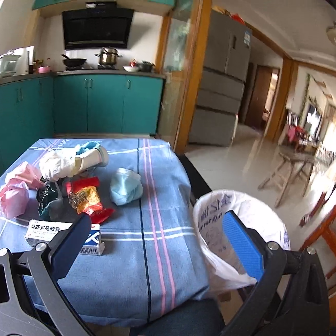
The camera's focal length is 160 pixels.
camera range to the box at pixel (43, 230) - 0.6 feet
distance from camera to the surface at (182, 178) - 1.4 feet
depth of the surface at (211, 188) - 4.2 feet
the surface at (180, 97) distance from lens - 4.4 feet
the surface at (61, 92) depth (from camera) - 4.4 feet
